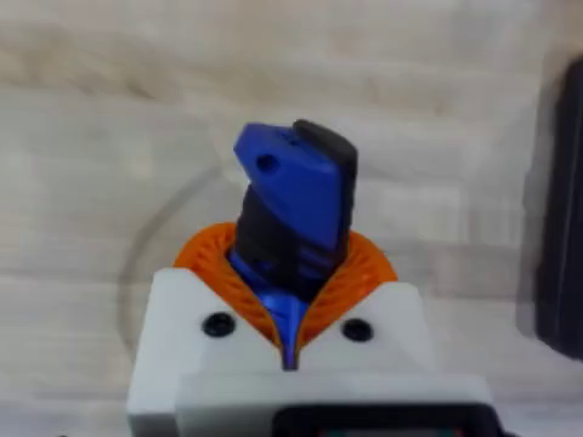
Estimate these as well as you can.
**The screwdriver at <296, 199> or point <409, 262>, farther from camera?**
Point <409, 262> sits farther back.

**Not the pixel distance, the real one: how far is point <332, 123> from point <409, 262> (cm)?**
Close to 13.5 cm.

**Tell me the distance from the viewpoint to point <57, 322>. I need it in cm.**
34.0 cm or so.

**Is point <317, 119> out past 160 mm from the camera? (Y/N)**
Y

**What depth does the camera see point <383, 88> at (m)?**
About 0.375 m from the camera.

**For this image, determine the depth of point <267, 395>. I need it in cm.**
Roughly 10.0 cm from the viewpoint.

